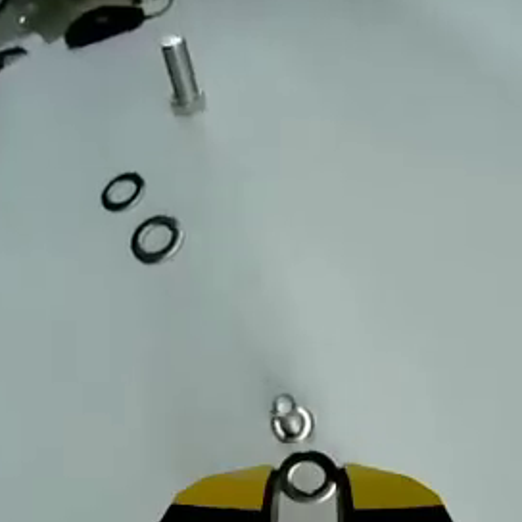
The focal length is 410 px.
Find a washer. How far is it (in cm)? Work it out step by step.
Location: (162, 221)
Endpoints: (132, 251), (179, 228)
Span in the image = √((179 − 132)² + (251 − 228)²) = 52 px
True span ≈ 3.5 cm
Distance = focal length × true span / span in the image = 410 × 3.5 / 52 = 27.6 cm
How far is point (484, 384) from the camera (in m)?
0.20
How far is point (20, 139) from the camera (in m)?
0.33
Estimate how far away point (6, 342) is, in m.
0.23
